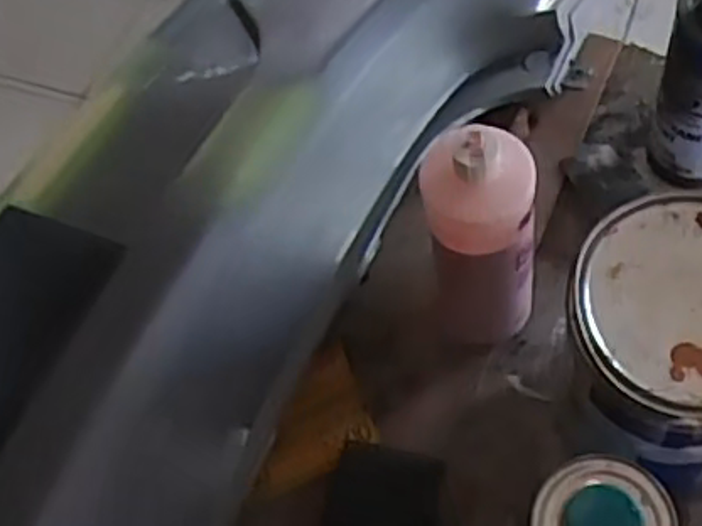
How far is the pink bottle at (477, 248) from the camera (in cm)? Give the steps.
Opposite edges: (477, 124), (477, 347)
Real size ≈ 16.9 cm
Apparent size = 347 − 124 = 223 px
Focal length ≈ 960 px
Distance = focal length × real size / apparent size = 960 × 16.9 / 223 = 72.8 cm
